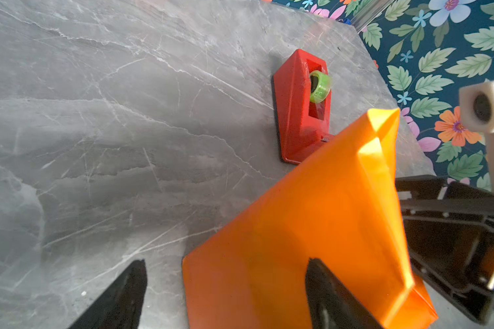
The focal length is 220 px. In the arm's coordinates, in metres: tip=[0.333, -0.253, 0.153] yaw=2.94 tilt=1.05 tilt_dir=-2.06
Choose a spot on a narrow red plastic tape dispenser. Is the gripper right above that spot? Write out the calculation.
Narrow red plastic tape dispenser: at (296, 110)
Spot straight below the gripper: (165, 275)
Offset right in the picture ≈ 0.145 m
Offset up in the picture ≈ 0.190 m
Picture right, in the arm's axes = (cos(yaw), sin(yaw)) = (cos(2.94), sin(2.94)) = (-0.980, 0.200)
Picture up, in the arm's axes = (-sin(yaw), cos(yaw)) = (-0.200, -0.980)
Move = offset right · picture right + offset up · picture up = 0.145 · (-0.980, 0.200) + 0.190 · (-0.200, -0.980) = (-0.180, -0.157) m
Goal = tip + move = (0.333, -0.253) + (-0.180, -0.157) = (0.153, -0.410) m
Length of the move = √((-0.180)² + (-0.157)²) = 0.239 m
Lined up (within 0.02 m)? 0.239 ≥ 0.02, so no
